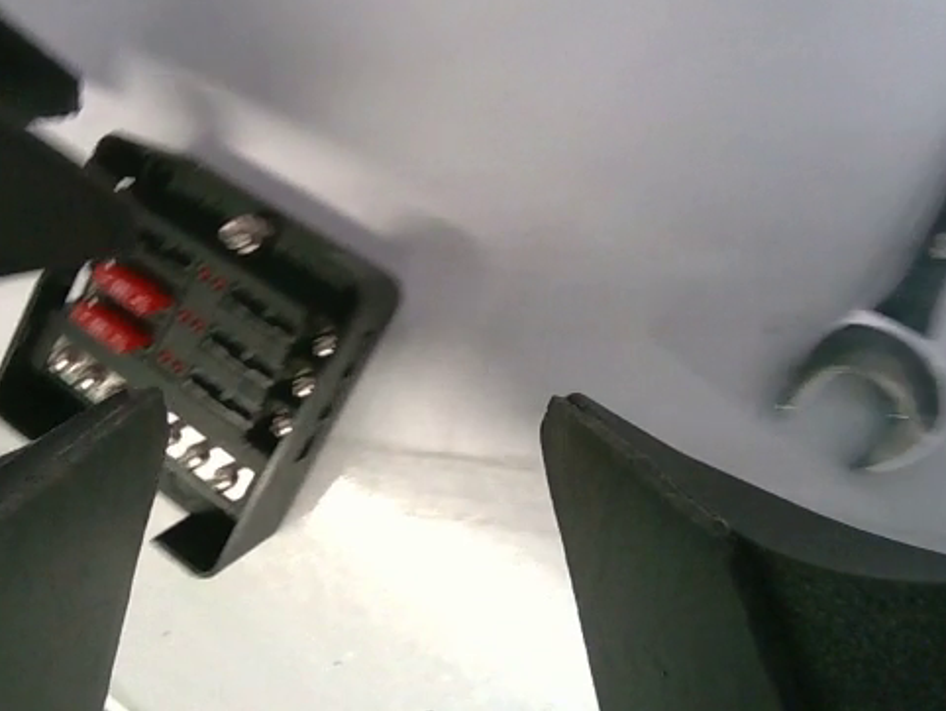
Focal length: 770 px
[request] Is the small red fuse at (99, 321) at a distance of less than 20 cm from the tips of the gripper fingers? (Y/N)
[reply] Y
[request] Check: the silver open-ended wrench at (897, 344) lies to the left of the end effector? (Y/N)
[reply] N
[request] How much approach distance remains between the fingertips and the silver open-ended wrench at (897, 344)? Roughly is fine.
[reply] 2 cm
